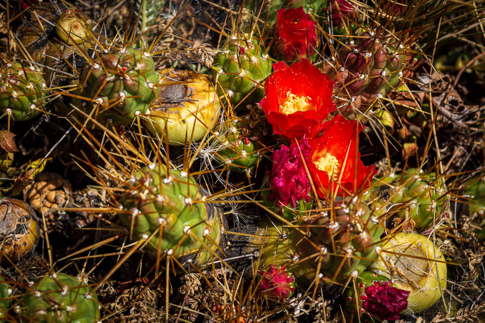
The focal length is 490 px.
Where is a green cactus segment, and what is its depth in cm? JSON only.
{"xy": [326, 244], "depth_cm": 18.8}
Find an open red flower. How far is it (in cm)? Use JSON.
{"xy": [339, 159], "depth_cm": 21.8}
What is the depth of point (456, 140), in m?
0.281
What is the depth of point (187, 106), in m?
0.220
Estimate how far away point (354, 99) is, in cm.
22.0
